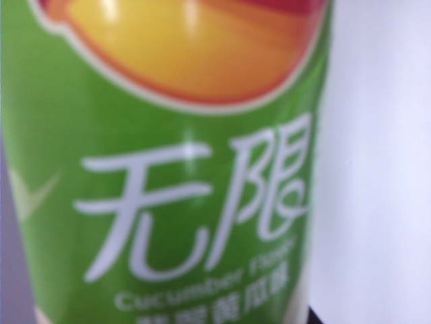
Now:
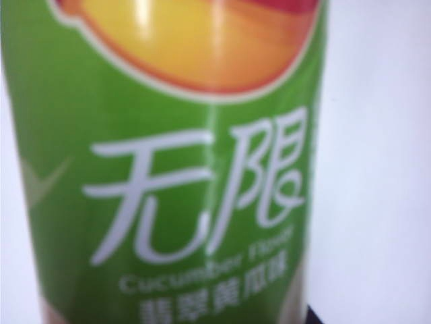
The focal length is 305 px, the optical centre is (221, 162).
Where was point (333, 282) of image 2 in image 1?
[383, 313]
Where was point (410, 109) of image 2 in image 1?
[421, 157]
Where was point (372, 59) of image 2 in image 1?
[378, 123]
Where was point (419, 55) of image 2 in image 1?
[418, 111]
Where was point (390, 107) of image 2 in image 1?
[403, 158]
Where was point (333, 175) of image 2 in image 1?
[365, 221]
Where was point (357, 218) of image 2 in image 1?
[394, 255]
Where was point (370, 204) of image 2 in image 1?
[403, 241]
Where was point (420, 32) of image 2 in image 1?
[415, 93]
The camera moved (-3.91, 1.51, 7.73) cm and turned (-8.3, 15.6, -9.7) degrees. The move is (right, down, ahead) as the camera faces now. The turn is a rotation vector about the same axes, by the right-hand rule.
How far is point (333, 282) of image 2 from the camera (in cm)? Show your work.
Same point in image 1: (383, 313)
Lens distortion: small
Corrected for the turn = (383, 313) rotated by (8.3, -15.6, 9.7) degrees = (262, 266)
Shift in x = 262 - 333 = -71 px
Pixels from centre = 262 - 221 = 41 px
Depth = (focal length × move right - pixels from centre × move ahead) / shift = (305 × (-3.91) - 41 × 7.73) / (-71) = (-1192.55 - 316.93) / (-71) = -1509.48 / (-71) = 21.3 cm
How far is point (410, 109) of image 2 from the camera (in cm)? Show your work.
Same point in image 1: (421, 157)
Lens distortion: small
Corrected for the turn = (421, 157) rotated by (8.3, -15.6, 9.7) degrees = (321, 139)
Shift in x = 321 - 410 = -89 px
Pixels from centre = 321 - 221 = 100 px
Depth = (focal length × move right - pixels from centre × move ahead) / shift = (305 × (-3.91) - 100 × 7.73) / (-89) = (-1192.55 - 773) / (-89) = -1965.55 / (-89) = 22.1 cm
